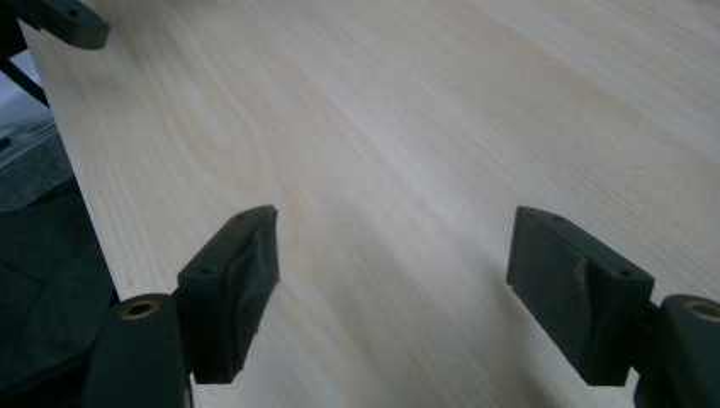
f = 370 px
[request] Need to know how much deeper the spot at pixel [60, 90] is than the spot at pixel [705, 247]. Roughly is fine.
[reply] ~7 cm
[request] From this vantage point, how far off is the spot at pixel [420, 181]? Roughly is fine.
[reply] ~14 cm
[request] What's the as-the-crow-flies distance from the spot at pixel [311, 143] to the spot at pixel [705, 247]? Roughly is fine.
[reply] ~14 cm
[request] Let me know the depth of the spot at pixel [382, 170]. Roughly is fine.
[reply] ~14 cm
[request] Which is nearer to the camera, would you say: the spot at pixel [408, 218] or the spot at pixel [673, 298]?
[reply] The spot at pixel [673, 298]
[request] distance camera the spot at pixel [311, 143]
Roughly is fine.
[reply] ~15 cm
